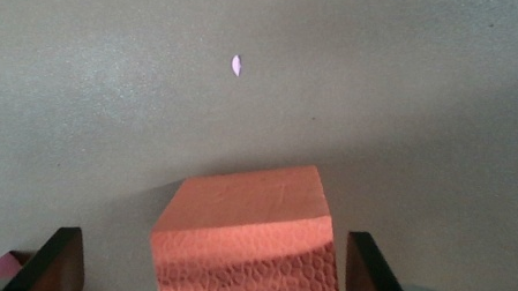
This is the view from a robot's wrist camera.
What's the left-right and up-down distance between where the gripper is pointing and the orange block at (244,250)?

Right 0.4 in, up 0.4 in

